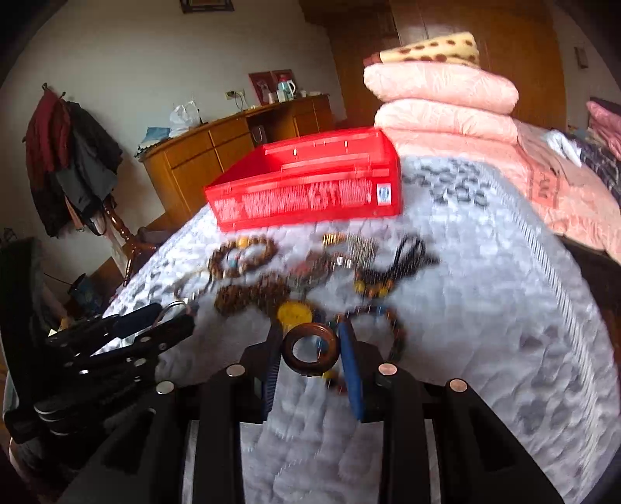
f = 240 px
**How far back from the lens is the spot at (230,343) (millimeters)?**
It's roughly 172 mm from the lens.

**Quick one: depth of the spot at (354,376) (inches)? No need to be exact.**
Estimated at 3 in.

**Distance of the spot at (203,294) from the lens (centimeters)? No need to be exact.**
Its depth is about 22 cm.

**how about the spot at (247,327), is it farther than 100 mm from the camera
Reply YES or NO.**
YES

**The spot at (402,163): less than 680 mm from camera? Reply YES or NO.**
YES

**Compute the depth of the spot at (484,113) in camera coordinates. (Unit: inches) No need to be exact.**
Its depth is about 23 in.

